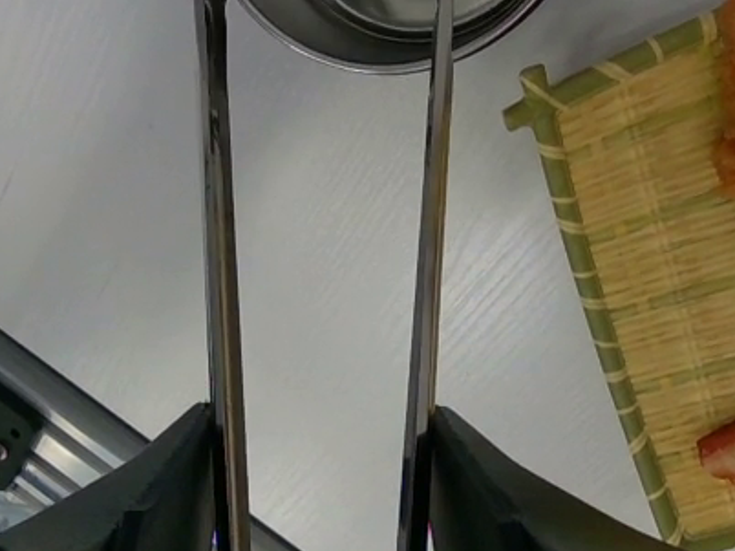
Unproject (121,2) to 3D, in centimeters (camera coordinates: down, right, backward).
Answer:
(-11.4, -10.3, -30.1)

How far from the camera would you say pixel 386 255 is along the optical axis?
313mm

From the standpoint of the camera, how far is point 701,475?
0.302 m

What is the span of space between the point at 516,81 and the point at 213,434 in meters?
0.197

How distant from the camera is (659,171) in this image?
0.883ft

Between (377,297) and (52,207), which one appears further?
(52,207)

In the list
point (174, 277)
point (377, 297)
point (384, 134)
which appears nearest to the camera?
point (384, 134)

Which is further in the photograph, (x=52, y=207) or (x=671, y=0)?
(x=52, y=207)

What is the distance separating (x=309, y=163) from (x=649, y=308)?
0.150m

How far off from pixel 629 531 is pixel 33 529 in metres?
0.068

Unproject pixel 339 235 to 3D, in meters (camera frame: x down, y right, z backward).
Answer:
(-0.017, -0.013, -0.315)

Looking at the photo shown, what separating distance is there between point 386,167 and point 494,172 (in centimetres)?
4.4

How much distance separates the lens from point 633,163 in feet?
0.882

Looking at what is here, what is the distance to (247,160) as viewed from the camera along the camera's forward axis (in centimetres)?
31.3

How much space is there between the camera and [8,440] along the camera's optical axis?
1.278 feet

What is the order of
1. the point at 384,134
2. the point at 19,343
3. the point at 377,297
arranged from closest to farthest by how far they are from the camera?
the point at 384,134 → the point at 377,297 → the point at 19,343

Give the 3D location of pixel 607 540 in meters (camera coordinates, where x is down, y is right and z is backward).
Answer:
(0.029, 0.026, -0.076)

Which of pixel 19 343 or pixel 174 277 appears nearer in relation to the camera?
pixel 174 277

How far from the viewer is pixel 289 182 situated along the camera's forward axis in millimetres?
312

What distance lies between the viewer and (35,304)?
0.370 metres

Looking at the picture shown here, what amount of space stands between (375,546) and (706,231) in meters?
0.225

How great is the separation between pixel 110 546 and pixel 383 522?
1.024ft

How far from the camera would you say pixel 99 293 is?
1.172 feet
